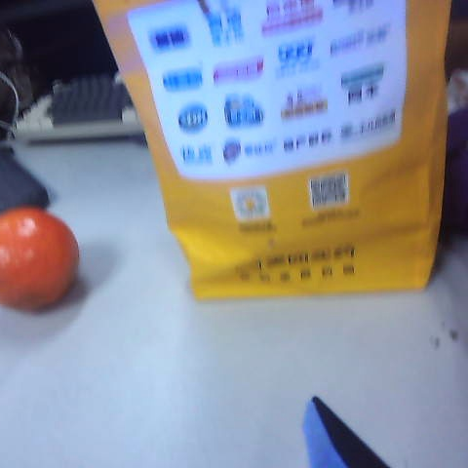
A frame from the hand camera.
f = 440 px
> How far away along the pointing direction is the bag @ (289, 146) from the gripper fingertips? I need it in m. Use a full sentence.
The remaining forward travel before the fingers are even with the bag @ (289, 146) is 0.145 m.
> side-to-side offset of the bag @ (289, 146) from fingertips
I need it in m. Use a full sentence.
I need to move sideways to line up with the bag @ (289, 146), and the move is 0.060 m right.
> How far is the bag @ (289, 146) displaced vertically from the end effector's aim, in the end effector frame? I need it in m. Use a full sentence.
Measured in the wrist cam image, the bag @ (289, 146)'s vertical distance from the end effector's aim line is 0.004 m up.
